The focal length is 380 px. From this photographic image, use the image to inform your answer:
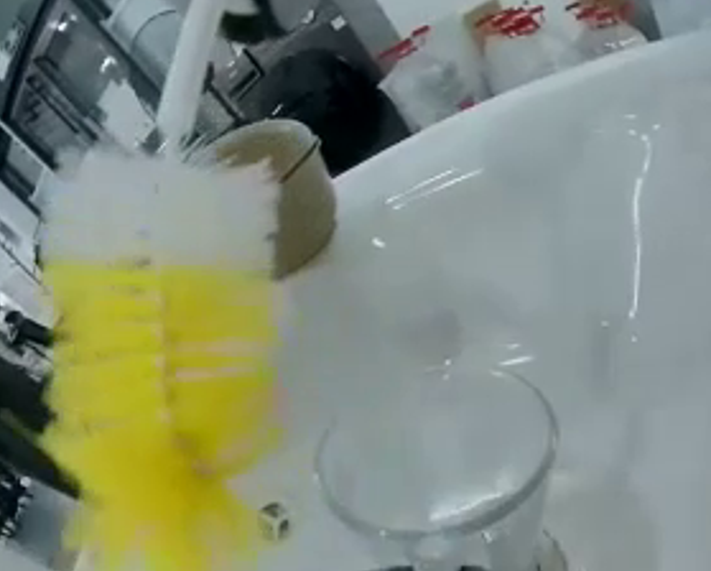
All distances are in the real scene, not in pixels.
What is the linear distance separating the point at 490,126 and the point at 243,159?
182 mm

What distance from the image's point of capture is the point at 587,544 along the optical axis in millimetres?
119

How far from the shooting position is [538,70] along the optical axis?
3.890ft

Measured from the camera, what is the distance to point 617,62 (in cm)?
22.1

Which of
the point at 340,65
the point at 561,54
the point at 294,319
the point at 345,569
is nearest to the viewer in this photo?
the point at 345,569

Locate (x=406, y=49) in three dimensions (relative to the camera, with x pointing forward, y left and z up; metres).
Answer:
(1.350, -0.155, 0.859)

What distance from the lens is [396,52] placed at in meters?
1.37

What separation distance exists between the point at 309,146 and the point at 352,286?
0.301ft

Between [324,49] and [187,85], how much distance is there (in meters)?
1.54

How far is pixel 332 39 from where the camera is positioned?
1.37 meters

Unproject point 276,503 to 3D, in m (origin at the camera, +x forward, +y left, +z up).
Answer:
(0.159, 0.040, -0.098)

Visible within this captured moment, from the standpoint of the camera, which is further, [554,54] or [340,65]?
[340,65]

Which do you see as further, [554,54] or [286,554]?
[554,54]

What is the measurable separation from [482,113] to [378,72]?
1302 millimetres

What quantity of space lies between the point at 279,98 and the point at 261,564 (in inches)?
67.57

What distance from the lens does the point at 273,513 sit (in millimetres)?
156

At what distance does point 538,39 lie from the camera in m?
1.14

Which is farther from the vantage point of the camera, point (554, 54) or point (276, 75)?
point (276, 75)

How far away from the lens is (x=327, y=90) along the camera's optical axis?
150.8 centimetres

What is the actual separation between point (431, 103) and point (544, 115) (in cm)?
129.9

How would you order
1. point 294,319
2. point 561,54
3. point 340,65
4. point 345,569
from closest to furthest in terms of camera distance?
1. point 345,569
2. point 294,319
3. point 561,54
4. point 340,65

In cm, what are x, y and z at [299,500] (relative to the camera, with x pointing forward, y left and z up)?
(15.9, 2.9, -9.7)

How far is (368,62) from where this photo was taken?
1.39 meters
